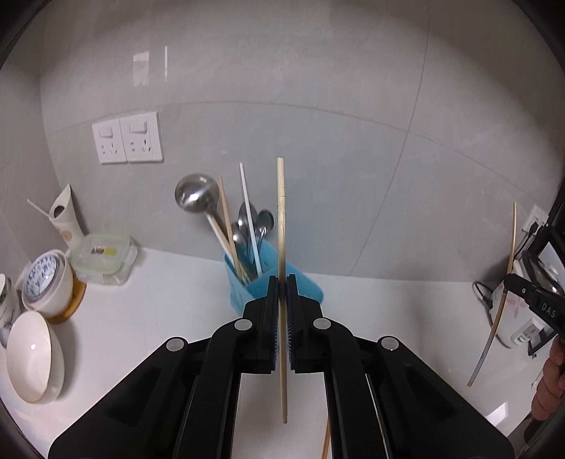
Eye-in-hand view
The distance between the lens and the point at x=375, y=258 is 17.1 inches.
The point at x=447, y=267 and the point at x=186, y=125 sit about 25.8 inches from each other.
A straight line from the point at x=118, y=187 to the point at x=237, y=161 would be 11.1 inches long.
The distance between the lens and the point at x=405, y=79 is 8.1 inches.
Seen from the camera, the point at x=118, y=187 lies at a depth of 14.3 inches.
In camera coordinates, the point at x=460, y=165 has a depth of 10.7 inches.
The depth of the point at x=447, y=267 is 17.3 inches.
